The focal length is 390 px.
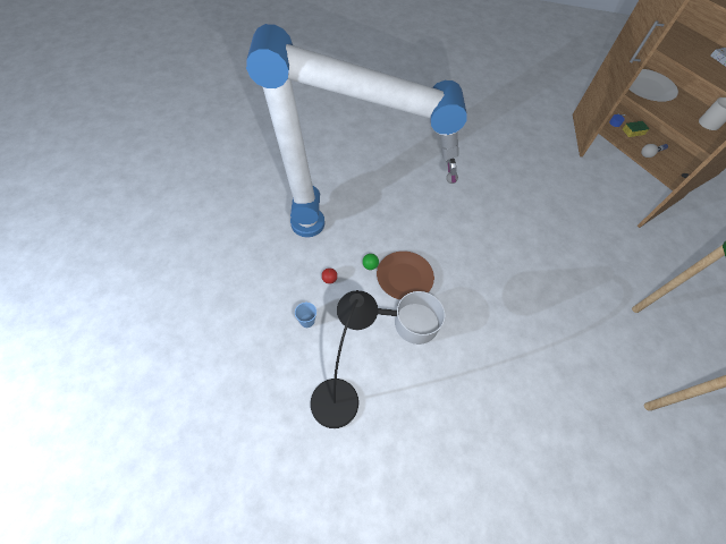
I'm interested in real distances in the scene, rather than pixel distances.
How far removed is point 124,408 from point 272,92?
1091mm

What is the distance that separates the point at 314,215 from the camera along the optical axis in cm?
154.5

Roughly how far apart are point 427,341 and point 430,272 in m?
0.29

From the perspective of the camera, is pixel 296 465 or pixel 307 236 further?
pixel 307 236

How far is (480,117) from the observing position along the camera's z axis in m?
2.11

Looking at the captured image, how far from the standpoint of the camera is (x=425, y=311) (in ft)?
4.90

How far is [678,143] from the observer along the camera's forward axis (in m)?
2.04

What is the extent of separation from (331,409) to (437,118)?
38.38 inches

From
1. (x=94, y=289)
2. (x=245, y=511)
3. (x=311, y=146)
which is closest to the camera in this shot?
(x=245, y=511)

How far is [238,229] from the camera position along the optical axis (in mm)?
1657

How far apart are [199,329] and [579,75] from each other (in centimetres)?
250.8

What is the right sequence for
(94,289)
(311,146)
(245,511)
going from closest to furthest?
(245,511) → (94,289) → (311,146)

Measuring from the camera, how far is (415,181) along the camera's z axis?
1.84m

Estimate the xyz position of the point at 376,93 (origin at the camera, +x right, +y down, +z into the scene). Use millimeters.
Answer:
(37, -512, 1129)

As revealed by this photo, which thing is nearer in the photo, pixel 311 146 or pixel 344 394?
pixel 344 394

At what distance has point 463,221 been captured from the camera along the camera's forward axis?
173.2 cm

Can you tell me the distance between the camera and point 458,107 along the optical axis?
116.1cm

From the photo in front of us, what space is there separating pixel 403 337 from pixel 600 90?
154.2cm

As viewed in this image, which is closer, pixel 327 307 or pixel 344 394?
pixel 344 394

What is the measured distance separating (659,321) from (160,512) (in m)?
1.84

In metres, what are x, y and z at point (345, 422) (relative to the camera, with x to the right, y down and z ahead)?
(-0.056, 0.482, 1.263)

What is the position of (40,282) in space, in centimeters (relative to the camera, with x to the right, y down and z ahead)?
(-122.0, 4.1, 148.9)

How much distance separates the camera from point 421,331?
145.1 centimetres
